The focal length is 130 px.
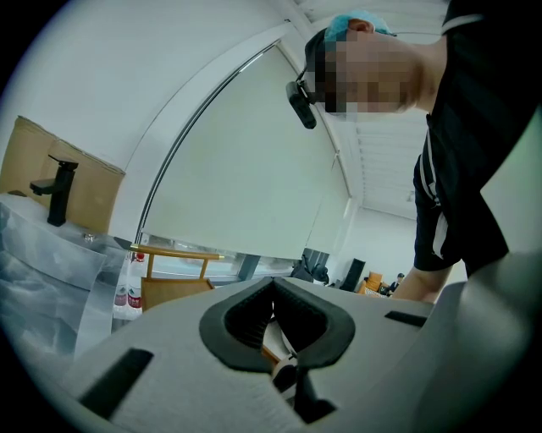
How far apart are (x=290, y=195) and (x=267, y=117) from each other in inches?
28.61

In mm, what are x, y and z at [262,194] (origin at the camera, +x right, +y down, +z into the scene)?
(-63, -153, 983)

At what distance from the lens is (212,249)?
806 mm

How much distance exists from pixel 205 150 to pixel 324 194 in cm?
173.4

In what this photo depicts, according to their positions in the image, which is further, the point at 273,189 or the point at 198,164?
the point at 273,189

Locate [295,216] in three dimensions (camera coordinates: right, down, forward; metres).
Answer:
(0.287, 0.026, 1.402)

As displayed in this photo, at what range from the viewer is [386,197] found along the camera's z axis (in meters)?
2.860

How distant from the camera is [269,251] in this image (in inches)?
47.06

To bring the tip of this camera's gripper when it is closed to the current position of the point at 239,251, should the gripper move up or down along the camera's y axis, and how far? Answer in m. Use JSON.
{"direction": "down", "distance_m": 0.227}

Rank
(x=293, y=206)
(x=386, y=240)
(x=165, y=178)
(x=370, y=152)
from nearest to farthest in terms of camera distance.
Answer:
(x=165, y=178)
(x=293, y=206)
(x=370, y=152)
(x=386, y=240)

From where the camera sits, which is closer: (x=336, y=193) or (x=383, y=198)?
(x=336, y=193)

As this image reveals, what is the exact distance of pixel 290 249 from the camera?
1.478 m

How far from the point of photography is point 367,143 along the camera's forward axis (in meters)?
1.801

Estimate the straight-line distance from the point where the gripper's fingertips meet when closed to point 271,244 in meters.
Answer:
1.105

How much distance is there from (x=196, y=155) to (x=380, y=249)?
454.3 centimetres

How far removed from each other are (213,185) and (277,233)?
744 mm

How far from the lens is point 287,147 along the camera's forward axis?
42.25 inches

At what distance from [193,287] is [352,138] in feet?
8.696

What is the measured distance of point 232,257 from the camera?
1.260 meters

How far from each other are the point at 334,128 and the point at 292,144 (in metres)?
1.047

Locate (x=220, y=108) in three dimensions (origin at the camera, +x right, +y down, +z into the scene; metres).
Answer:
(-0.295, -0.635, 0.604)

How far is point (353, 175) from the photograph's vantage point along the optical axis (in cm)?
254.2

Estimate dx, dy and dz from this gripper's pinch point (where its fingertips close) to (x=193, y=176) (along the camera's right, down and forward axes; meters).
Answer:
(-0.419, -0.260, 0.502)

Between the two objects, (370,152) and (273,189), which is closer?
(273,189)

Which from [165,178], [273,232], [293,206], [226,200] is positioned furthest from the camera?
[293,206]

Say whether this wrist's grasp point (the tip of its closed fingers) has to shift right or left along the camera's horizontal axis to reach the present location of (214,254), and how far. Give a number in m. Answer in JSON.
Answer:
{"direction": "left", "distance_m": 0.271}

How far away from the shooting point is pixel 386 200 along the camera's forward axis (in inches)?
116.25
